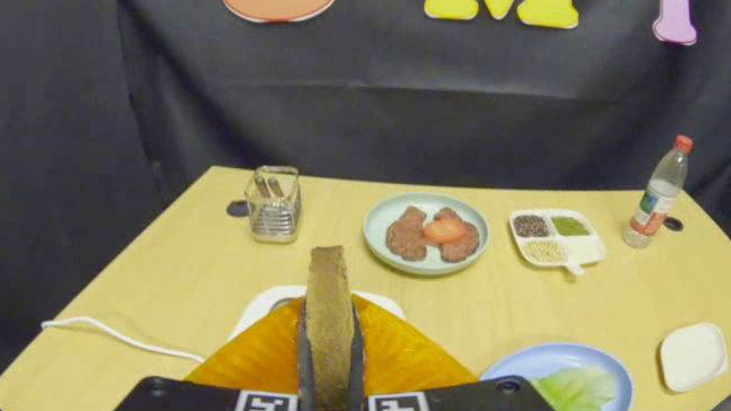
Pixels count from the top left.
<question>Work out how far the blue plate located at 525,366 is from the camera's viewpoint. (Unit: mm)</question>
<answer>346 mm</answer>
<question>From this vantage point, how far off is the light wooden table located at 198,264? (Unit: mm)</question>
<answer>496 mm</answer>
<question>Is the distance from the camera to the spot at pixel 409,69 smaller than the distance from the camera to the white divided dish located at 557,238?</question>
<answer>nope</answer>
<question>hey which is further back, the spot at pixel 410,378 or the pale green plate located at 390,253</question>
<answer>the pale green plate located at 390,253</answer>
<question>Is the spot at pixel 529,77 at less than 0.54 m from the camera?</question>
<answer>nope</answer>
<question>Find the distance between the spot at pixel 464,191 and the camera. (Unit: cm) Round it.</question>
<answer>73 cm</answer>
